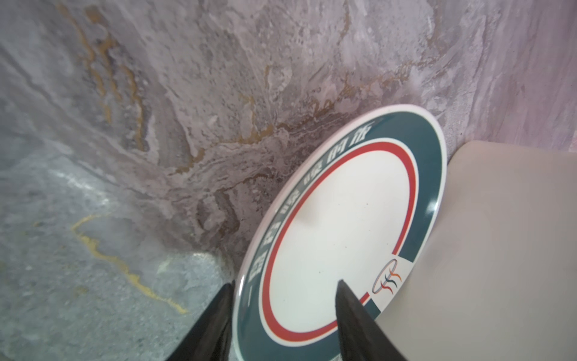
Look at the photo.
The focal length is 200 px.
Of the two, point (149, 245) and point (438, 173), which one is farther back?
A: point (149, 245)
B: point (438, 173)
B
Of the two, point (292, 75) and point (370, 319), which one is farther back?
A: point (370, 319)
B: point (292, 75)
B
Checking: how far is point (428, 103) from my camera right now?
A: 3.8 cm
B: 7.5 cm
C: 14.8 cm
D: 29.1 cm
C
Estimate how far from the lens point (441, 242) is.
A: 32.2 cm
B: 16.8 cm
B
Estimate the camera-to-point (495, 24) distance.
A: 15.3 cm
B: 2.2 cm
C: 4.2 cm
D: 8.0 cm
A
